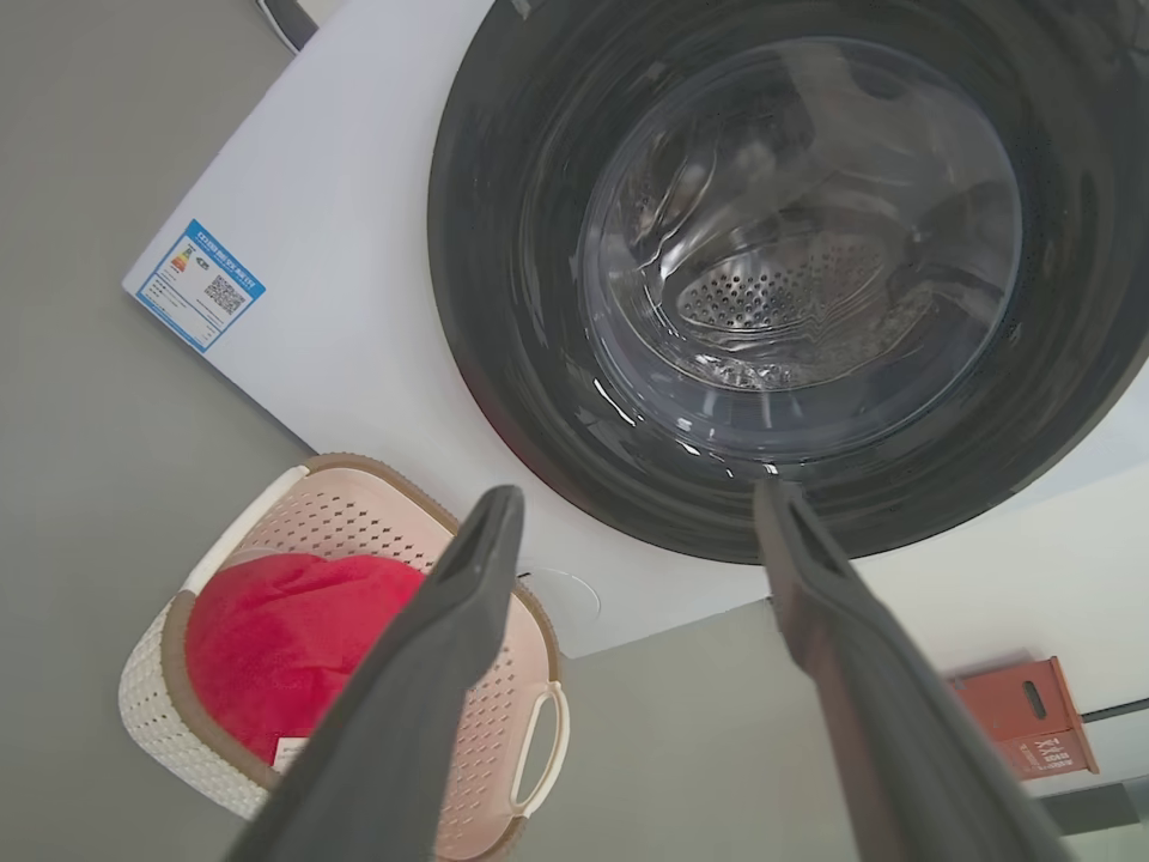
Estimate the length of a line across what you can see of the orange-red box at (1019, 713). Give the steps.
True size ≈ 30.3 cm
Endpoints: (1003, 666), (1041, 778)
Size in the image = √((1041 - 1003)² + (778 - 666)²) = 118 px
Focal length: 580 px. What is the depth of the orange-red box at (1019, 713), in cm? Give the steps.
Distance = focal length · true size / size in the image = 580 · 30.3 / 118 = 148.9 cm
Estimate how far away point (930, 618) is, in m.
1.446
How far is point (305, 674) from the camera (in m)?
0.409
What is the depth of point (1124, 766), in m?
1.750
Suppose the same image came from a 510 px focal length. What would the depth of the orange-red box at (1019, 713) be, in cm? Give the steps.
Distance = focal length · true size / size in the image = 510 · 30.3 / 118 = 131.0 cm
